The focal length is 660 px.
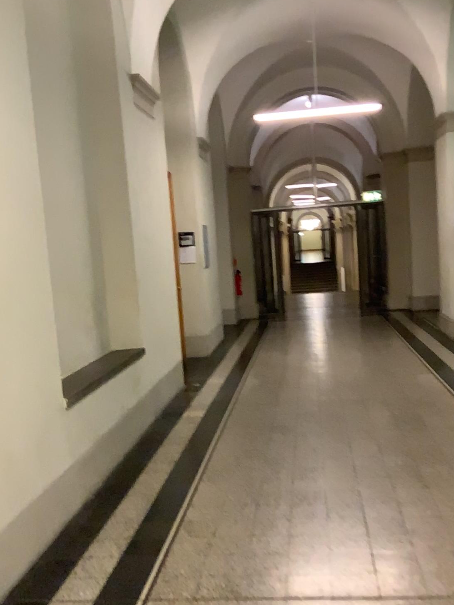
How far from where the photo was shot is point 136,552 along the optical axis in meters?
3.37

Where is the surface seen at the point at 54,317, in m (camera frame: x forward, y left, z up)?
(4.42, 1.15, -0.10)

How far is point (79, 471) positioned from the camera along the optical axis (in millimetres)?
4046

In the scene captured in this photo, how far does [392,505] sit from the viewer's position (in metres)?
3.69

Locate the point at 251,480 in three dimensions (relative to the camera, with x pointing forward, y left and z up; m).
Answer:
(4.24, -0.16, -1.14)

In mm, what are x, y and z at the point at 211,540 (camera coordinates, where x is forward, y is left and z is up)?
(3431, 84, -1235)

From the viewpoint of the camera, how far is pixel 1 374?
3104mm

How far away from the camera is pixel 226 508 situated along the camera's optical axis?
3.82m

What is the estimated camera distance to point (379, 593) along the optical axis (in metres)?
2.79

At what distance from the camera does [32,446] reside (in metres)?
3.42

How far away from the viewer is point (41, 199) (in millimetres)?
4382

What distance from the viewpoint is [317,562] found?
10.2ft
